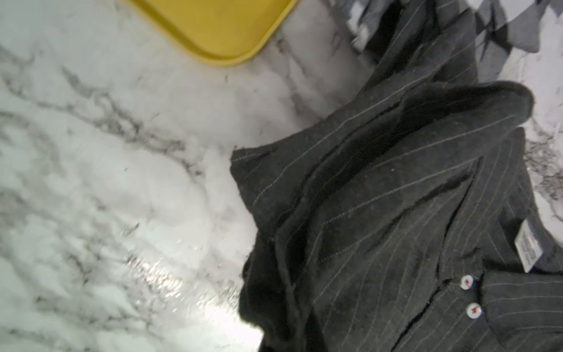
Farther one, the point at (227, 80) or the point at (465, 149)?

the point at (227, 80)

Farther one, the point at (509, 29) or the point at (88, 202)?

the point at (509, 29)

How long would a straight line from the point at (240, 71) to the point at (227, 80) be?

around 1.1cm

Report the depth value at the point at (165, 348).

around 16.7cm

